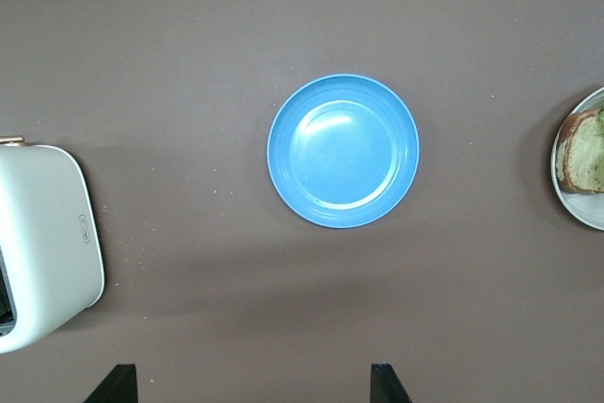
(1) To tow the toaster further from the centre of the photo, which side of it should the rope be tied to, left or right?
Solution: left
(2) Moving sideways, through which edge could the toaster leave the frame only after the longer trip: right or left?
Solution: right
